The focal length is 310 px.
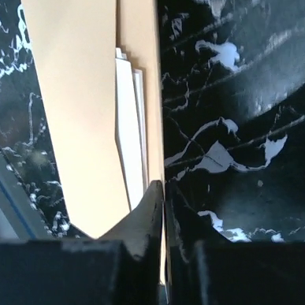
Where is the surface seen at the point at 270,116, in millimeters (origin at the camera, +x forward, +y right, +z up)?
(118, 46, 14)

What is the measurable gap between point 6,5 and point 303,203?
0.23 metres

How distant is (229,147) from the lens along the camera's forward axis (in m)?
0.14

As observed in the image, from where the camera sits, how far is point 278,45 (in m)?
0.10

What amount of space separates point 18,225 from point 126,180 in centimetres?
28.0

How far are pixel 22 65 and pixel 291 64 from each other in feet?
0.66

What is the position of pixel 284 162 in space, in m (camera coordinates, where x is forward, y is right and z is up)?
(0.121, 0.053, -0.004)

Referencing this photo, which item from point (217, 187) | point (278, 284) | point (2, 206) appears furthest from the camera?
point (2, 206)

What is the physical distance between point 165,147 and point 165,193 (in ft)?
0.12

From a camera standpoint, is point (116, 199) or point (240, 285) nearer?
point (240, 285)

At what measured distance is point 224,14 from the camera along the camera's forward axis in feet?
0.37

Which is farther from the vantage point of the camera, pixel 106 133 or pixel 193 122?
pixel 106 133

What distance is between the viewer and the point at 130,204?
206mm

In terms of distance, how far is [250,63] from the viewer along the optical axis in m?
0.12

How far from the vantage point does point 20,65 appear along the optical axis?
23.9 cm

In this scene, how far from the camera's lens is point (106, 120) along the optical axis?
0.607 feet

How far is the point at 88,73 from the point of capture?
0.18 meters
